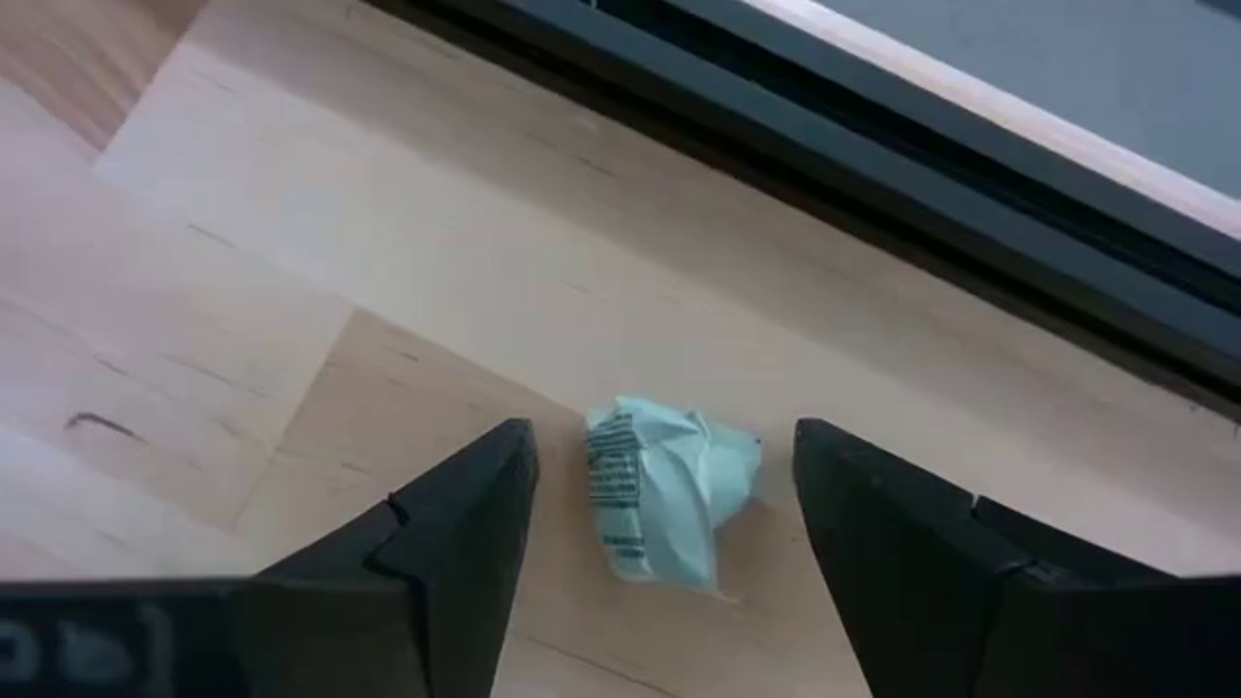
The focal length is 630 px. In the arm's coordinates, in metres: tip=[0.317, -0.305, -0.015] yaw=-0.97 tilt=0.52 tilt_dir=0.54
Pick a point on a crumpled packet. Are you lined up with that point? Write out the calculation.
Crumpled packet: pixel (668, 499)
Going straight down, the gripper lands at: (675, 453)
Gap right in the image ≈ -0.004 m
Gap up in the image ≈ -0.006 m
Image right, in the arm's axes = (cos(yaw), sin(yaw)) = (cos(-0.97), sin(-0.97)) = (0.565, -0.825)
Image up, in the arm's axes = (-sin(yaw), cos(yaw)) = (0.825, 0.565)
Move = gap right * image right + gap up * image up = -0.004 * (0.565, -0.825) + (-0.006) * (0.825, 0.565) = (-0.007, 0.000) m
New position = tip + move = (0.317, -0.305) + (-0.007, 0.000) = (0.310, -0.305) m
Length of the move = sqrt((-0.007)^2 + 0.000^2) = 0.007 m
Lined up (within 0.02 m)? 0.007 < 0.02, so yes
